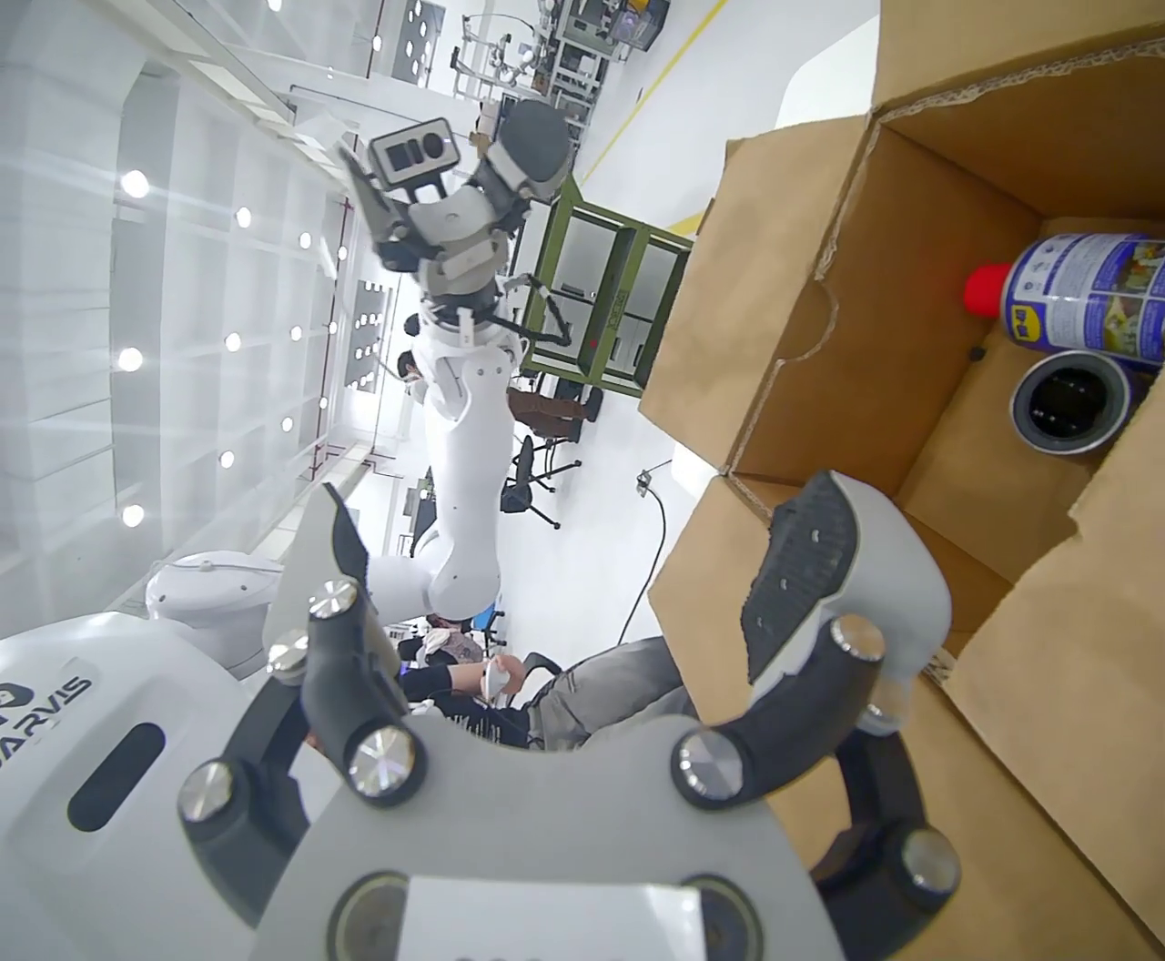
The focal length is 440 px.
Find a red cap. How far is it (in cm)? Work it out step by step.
Position in the image: (985, 285)
Edges: (979, 314), (990, 265)
Apparent span = sqrt((990 - 979)**2 + (314 - 265)**2) = 50 px
Physical span ~ 3.0 cm
Depth = focal length * physical span / apparent span = 440 * 3.0 / 50 = 26.4 cm
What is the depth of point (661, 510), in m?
1.971
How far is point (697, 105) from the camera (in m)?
2.406
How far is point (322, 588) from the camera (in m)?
0.086
